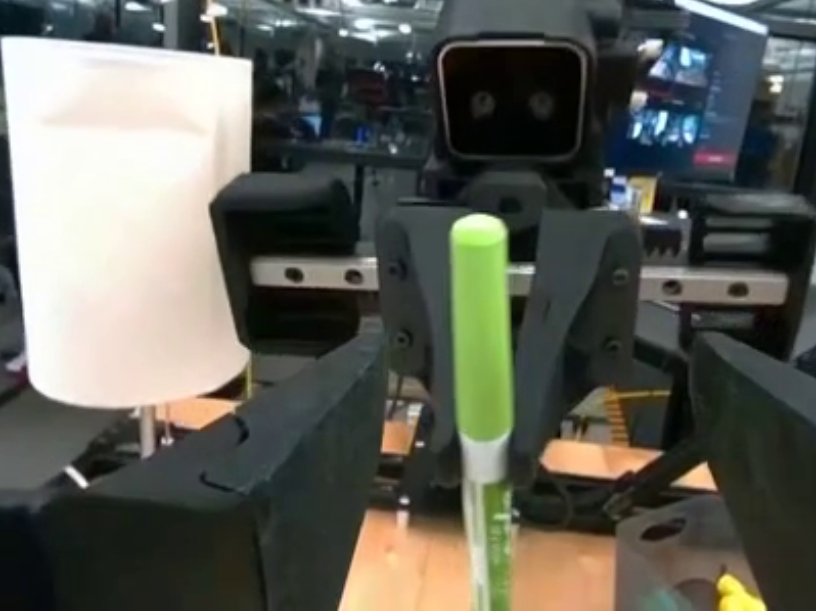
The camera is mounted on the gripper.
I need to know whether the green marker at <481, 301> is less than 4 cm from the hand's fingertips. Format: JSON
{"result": true}

